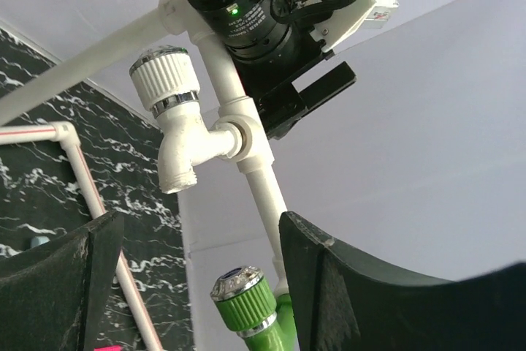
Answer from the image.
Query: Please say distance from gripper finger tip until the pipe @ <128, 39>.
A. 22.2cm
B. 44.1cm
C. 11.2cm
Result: A
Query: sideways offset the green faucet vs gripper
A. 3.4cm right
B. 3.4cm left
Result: A
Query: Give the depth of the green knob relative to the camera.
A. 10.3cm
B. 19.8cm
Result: B
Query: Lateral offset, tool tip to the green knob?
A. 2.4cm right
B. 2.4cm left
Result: A
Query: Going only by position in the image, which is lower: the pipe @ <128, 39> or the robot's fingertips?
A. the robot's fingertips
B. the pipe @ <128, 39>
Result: A
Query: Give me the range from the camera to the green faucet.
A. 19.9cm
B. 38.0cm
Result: A
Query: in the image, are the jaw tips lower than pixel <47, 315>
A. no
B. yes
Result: A
